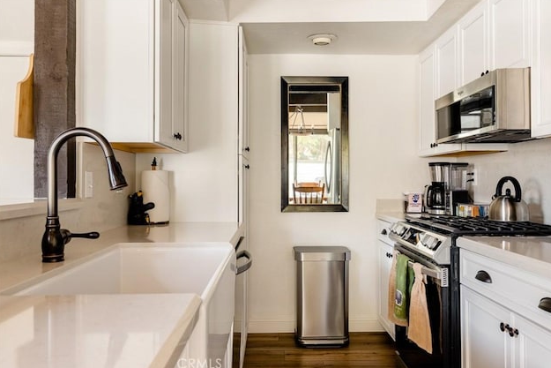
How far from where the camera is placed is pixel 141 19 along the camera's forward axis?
1.74 metres

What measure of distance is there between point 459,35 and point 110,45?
6.89 ft

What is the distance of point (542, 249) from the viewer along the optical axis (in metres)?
1.38

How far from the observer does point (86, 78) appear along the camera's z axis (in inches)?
68.0

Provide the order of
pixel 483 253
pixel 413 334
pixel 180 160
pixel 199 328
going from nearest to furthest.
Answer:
1. pixel 199 328
2. pixel 483 253
3. pixel 413 334
4. pixel 180 160

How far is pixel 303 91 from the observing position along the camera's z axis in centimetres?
303

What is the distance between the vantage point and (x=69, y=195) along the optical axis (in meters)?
1.64

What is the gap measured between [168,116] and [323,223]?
1642 mm

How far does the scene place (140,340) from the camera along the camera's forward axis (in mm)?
544

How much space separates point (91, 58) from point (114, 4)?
0.28 meters

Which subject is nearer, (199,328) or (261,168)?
(199,328)

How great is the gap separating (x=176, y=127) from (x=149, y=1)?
25.4 inches

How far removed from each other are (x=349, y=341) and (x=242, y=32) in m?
2.44

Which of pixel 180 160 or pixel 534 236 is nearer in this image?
pixel 534 236

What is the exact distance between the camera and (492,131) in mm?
1812

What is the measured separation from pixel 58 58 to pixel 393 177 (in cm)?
250

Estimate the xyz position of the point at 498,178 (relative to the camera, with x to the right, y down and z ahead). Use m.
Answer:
(1.50, -0.04, 2.41)

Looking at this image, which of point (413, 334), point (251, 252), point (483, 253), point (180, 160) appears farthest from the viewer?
point (251, 252)

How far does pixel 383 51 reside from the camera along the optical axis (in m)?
2.95

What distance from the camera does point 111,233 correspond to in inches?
72.4

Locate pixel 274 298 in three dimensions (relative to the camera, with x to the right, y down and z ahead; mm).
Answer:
(-7, 961, 3010)

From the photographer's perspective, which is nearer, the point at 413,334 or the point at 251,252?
the point at 413,334

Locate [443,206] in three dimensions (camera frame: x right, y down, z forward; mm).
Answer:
(1291, 176, 2742)
